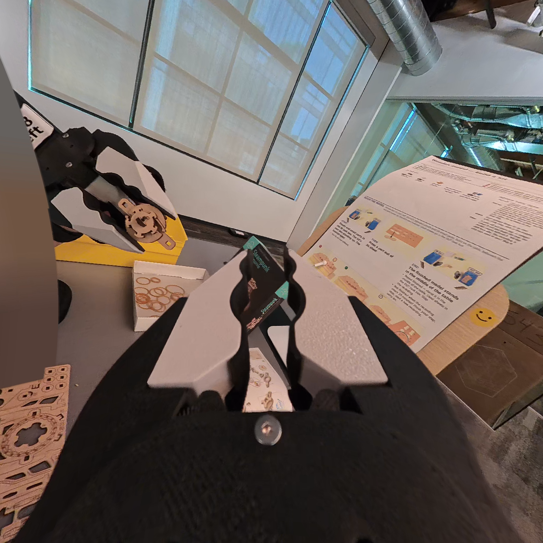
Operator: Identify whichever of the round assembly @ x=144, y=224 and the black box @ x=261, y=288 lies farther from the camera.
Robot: black box
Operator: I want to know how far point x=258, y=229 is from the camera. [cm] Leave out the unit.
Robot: 359.7
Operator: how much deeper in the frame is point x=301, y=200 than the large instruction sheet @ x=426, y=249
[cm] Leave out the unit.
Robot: 331.4
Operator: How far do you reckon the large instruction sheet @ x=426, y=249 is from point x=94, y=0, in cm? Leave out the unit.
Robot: 299.1
